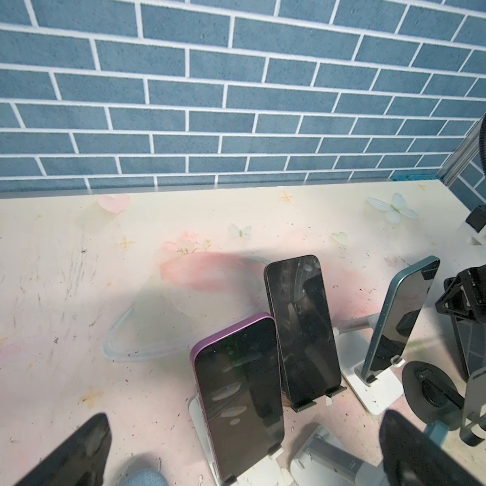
Is it the black phone seen at [311, 375] or the white stand seen at [378, 393] that is farther from the gripper's fingertips? -> the white stand
Quick check: if the gripper pushes 4 cm straight ahead, do the fingertips go beyond the purple phone seen at [233, 358]? -> no
Left or right: which way does the black phone seen at [311, 375] travel to reach the purple phone seen at [233, 358] in this shot? -> left
